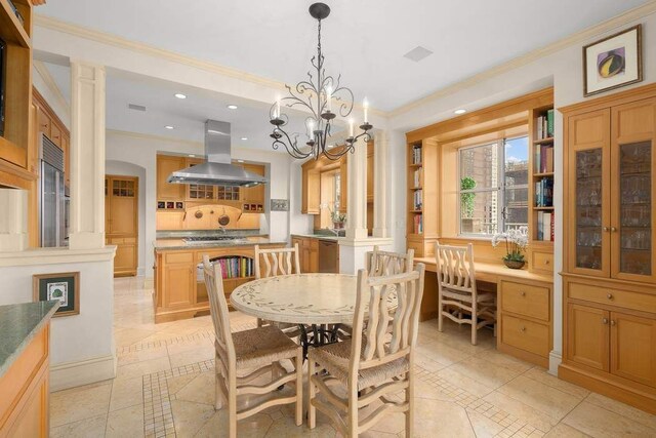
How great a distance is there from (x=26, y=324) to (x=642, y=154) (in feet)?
11.4

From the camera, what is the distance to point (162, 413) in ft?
6.67

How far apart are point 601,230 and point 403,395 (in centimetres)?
187

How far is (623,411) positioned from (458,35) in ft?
9.36

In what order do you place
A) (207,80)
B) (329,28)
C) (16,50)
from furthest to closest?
(207,80)
(329,28)
(16,50)

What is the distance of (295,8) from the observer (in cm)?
215

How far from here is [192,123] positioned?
484 cm

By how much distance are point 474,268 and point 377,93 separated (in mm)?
2146

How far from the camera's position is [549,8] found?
2.17 metres

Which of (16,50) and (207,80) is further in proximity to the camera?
(207,80)

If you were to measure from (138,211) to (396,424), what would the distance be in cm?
646

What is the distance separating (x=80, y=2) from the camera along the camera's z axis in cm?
214

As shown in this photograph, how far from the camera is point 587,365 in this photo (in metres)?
2.34

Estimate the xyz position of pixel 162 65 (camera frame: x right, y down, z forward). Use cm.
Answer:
(-143, -133, 275)

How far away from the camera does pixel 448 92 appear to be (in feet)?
11.3

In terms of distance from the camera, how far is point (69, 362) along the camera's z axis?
7.73ft

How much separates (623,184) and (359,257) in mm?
2517

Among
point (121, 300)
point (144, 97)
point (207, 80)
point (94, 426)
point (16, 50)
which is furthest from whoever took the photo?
point (121, 300)

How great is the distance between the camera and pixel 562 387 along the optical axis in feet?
7.76

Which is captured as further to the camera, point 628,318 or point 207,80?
point 207,80

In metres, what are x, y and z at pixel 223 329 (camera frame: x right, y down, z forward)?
(-0.55, 0.59, 1.69)

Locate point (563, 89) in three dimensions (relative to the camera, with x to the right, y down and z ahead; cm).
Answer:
(189, -104, 256)

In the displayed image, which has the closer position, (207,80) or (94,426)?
(94,426)
